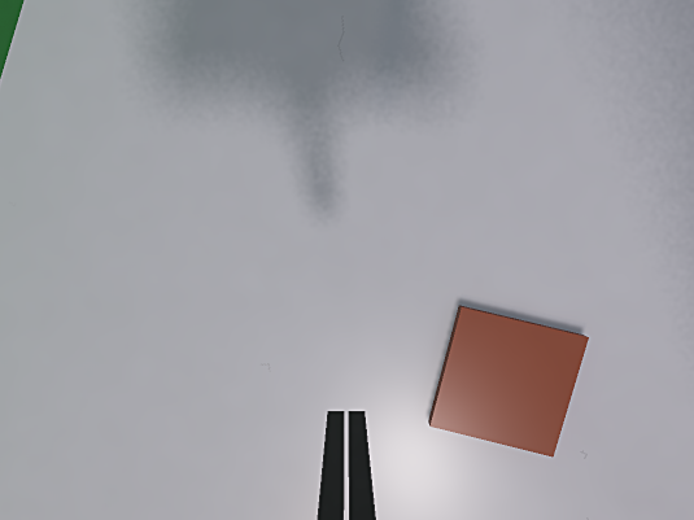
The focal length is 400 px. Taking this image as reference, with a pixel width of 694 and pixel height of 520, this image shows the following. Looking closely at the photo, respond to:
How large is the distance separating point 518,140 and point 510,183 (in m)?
0.02

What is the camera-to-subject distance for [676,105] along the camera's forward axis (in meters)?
0.19

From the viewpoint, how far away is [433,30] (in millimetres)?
190

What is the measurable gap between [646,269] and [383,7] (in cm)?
17.6

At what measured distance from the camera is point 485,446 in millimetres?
205

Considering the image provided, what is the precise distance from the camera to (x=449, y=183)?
196mm

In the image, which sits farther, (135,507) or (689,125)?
(135,507)

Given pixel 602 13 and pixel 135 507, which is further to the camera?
pixel 135 507

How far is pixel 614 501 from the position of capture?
0.671 feet

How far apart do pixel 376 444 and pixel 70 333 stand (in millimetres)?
169

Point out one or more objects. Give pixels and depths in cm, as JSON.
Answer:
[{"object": "tile", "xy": [507, 380], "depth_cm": 19.6}]

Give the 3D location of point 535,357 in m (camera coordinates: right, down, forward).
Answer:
(0.090, 0.047, 0.195)

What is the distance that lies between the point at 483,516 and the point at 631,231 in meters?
0.16

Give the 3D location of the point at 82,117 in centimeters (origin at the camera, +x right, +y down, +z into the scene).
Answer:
(-13.2, -7.1, 20.1)

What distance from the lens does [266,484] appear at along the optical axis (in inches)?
8.33

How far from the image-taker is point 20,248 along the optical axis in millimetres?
207

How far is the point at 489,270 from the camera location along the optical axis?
7.80 inches
